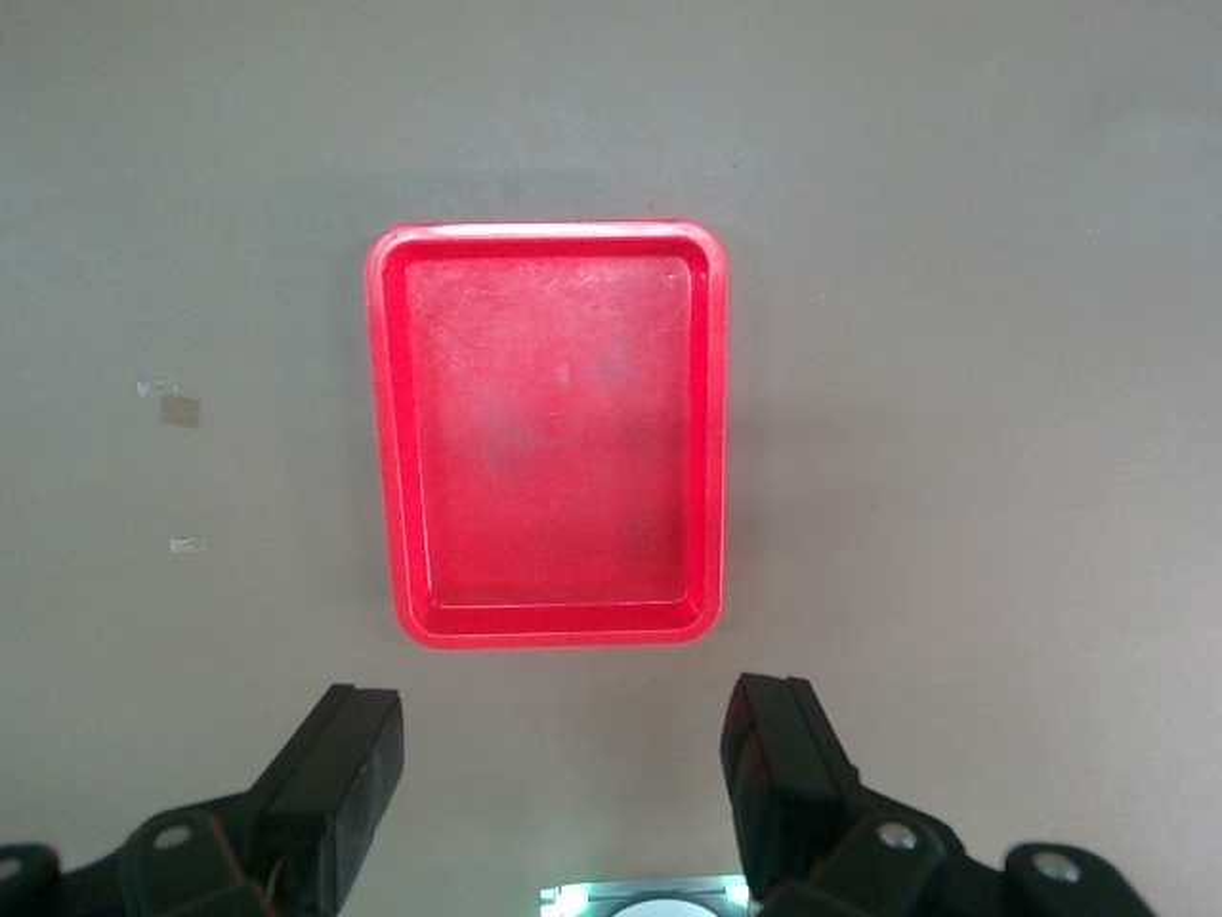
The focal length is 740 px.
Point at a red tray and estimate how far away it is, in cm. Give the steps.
Position in the image: (548, 354)
Opposite edges: (545, 225), (554, 645)
Size in pixels = sqrt((554 - 545)^2 + (645 - 225)^2) = 420 px
Actual size ≈ 33.2 cm
Depth = focal length * actual size / size in pixels = 740 * 33.2 / 420 = 58.5 cm
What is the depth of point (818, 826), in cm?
16.8
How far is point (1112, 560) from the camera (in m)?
0.631
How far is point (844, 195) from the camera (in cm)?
55.8
